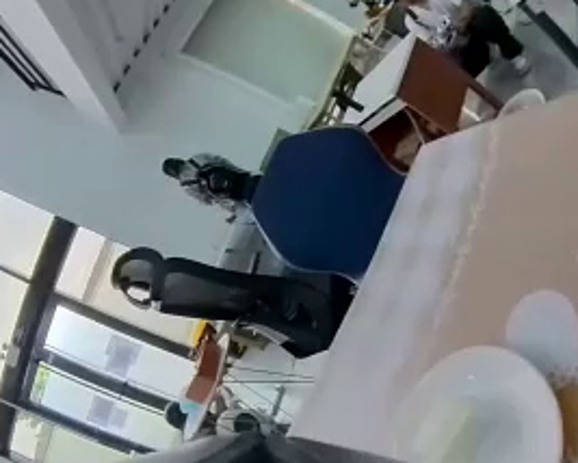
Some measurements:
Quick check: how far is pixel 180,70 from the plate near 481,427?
Close to 4.082 m.

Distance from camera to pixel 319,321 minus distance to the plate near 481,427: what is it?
Pixel 319,321 sits 0.841 m further back.

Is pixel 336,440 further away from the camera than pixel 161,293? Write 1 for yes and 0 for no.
0

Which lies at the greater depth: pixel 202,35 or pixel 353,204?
Pixel 202,35 lies farther out.

